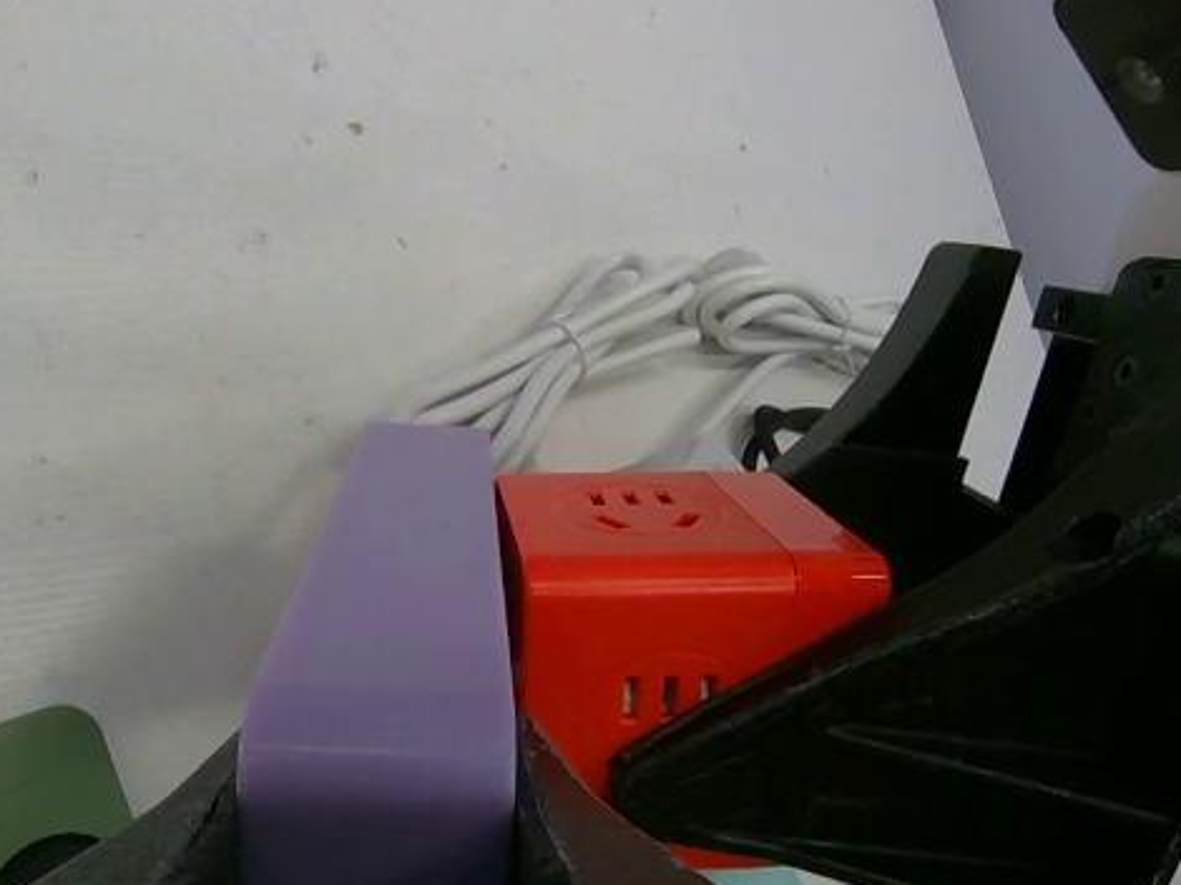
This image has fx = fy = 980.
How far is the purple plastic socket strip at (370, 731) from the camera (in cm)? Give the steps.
Physical span ~ 3.0 cm
Endpoints: (242, 731), (513, 731)
Span in pixels = 513 - 242 = 271 px
Distance = focal length * physical span / span in pixels = 980 * 3.0 / 271 = 10.8 cm
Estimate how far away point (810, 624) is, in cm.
15.4
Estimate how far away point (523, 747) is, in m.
0.122
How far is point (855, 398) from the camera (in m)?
0.212
